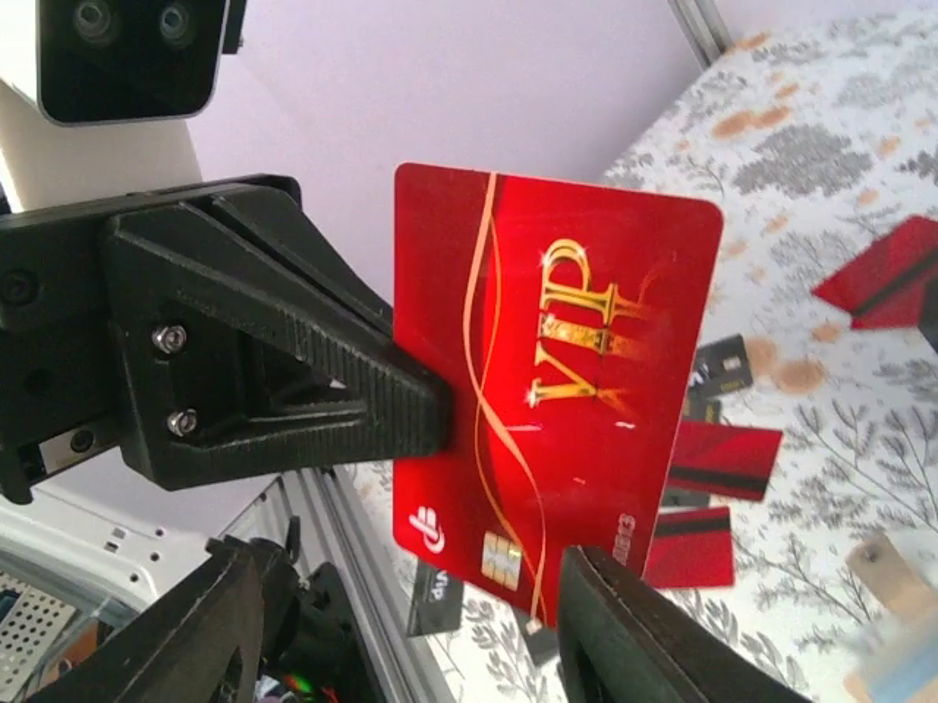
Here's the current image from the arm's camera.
Q: how should u move the fingers to reach the red VIP card at x=557, y=412 (side, height, depth)
A: Right: 2.3 centimetres; up: 1.9 centimetres; forward: 1.9 centimetres
